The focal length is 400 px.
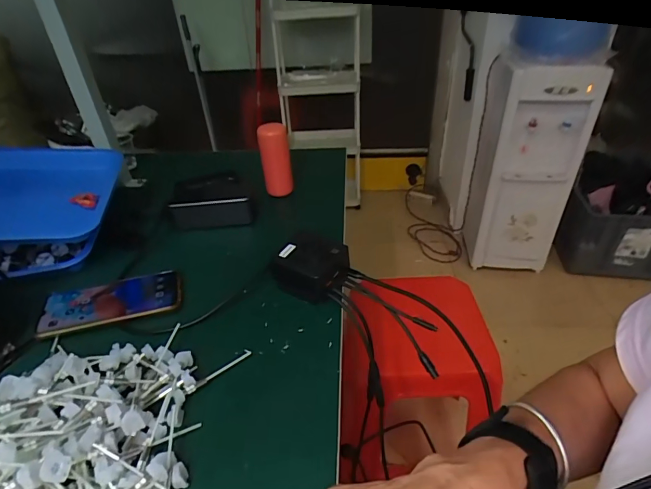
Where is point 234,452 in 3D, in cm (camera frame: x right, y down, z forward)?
(-8.1, 18.5, 35.7)

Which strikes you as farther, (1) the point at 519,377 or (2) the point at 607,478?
(1) the point at 519,377

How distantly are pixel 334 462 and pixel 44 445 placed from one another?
23.1cm

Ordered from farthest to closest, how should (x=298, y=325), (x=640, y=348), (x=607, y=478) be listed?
1. (x=298, y=325)
2. (x=640, y=348)
3. (x=607, y=478)

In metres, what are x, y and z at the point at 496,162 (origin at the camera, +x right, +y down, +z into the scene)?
(0.646, -0.309, 1.511)

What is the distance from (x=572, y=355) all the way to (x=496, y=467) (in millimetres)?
1487

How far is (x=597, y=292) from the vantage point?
1731 mm

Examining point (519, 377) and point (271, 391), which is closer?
point (271, 391)

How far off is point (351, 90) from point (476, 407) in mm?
1681

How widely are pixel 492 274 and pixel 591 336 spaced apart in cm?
45.2

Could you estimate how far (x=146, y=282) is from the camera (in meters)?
0.534

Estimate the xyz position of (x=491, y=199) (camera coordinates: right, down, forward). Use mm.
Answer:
(668, -181, 1617)

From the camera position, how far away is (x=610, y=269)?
173.7cm

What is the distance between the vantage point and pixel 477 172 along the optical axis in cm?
194.3

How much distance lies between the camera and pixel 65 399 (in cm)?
34.8

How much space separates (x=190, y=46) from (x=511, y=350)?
182.5 centimetres

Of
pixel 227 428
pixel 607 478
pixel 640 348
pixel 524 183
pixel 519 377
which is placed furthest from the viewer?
pixel 524 183

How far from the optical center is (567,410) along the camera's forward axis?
0.309m

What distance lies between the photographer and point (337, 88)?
1931 millimetres

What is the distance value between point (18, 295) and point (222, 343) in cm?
30.1

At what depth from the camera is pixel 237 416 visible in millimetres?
386

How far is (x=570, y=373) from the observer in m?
0.335

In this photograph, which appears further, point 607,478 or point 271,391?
point 271,391
